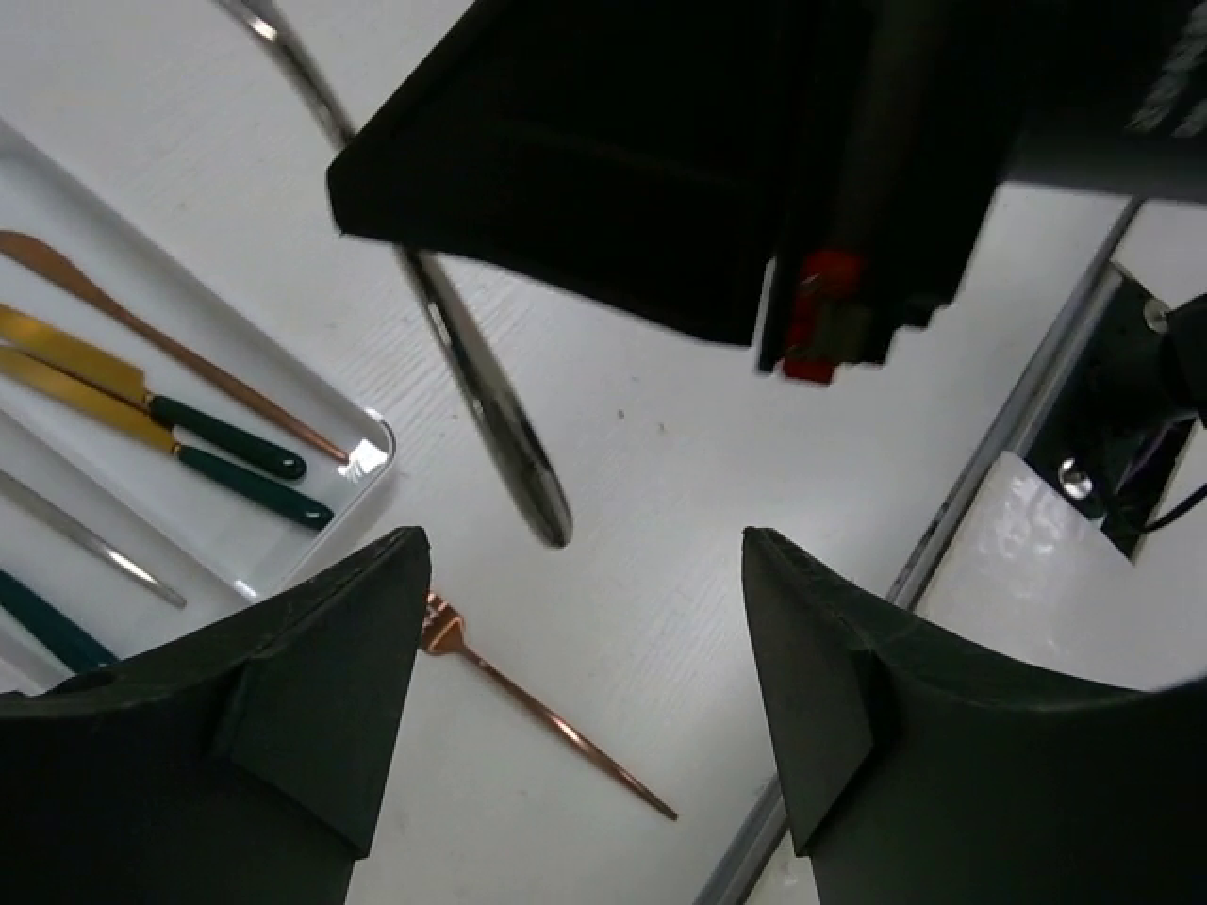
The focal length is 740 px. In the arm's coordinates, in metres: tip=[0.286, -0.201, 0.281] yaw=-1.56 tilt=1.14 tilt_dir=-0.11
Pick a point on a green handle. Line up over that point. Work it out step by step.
Green handle: at (249, 447)
Spot straight below the gripper: (474, 604)
Gap right in the picture: about -0.118 m
Gap up in the picture: about 0.077 m
Picture right, in the arm's axes = (cos(yaw), sin(yaw)) = (cos(-1.56), sin(-1.56)) = (0.011, -1.000)
Picture up, in the arm's axes = (-sin(yaw), cos(yaw)) = (1.000, 0.011)
Move = gap right * picture right + gap up * picture up = -0.118 * (0.011, -1.000) + 0.077 * (1.000, 0.011) = (0.076, 0.119) m
New position = tip + move = (0.286, -0.201) + (0.076, 0.119) = (0.362, -0.082) m
Distance to move = sqrt(0.076^2 + 0.119^2) = 0.141 m
Lined up already (within 0.02 m)? 0.141 >= 0.02, so no
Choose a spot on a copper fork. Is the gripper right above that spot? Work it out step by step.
Copper fork: at (442, 623)
Spot straight below the gripper: (474, 604)
Gap right in the picture: about -0.017 m
Gap up in the picture: about -0.010 m
Picture right, in the arm's axes = (cos(yaw), sin(yaw)) = (cos(-1.56), sin(-1.56)) = (0.011, -1.000)
Picture up, in the arm's axes = (-sin(yaw), cos(yaw)) = (1.000, 0.011)
Move = gap right * picture right + gap up * picture up = -0.017 * (0.011, -1.000) + (-0.010) * (1.000, 0.011) = (-0.010, 0.017) m
New position = tip + move = (0.286, -0.201) + (-0.010, 0.017) = (0.276, -0.184) m
Distance to move = sqrt((-0.010)^2 + 0.017^2) = 0.01972 m
Lined up (within 0.02 m)? 0.01972 < 0.02, so yes
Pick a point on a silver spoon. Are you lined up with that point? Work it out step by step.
Silver spoon: at (295, 57)
Spot straight below the gripper: (474, 604)
Gap right in the picture: about -0.120 m
Gap up in the picture: about 0.318 m
Picture right, in the arm's axes = (cos(yaw), sin(yaw)) = (cos(-1.56), sin(-1.56)) = (0.011, -1.000)
Picture up, in the arm's axes = (-sin(yaw), cos(yaw)) = (1.000, 0.011)
Move = gap right * picture right + gap up * picture up = -0.120 * (0.011, -1.000) + 0.318 * (1.000, 0.011) = (0.317, 0.123) m
New position = tip + move = (0.286, -0.201) + (0.317, 0.123) = (0.603, -0.078) m
Distance to move = sqrt(0.317^2 + 0.123^2) = 0.340 m
Lined up (within 0.02 m)? 0.340 >= 0.02, so no
